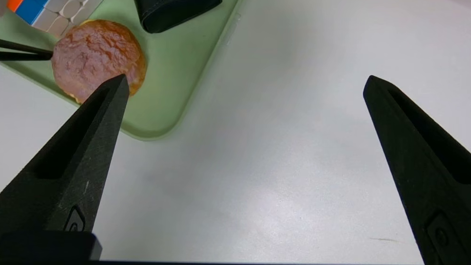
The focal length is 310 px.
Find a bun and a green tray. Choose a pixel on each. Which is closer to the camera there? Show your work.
Bun: at (99, 53), depth: about 23.1 cm
Green tray: at (179, 48), depth: about 28.2 cm
Depths: 23.1 < 28.2
Closer: bun
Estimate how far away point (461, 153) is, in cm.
8.0
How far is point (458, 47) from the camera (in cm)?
25.7
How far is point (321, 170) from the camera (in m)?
0.266
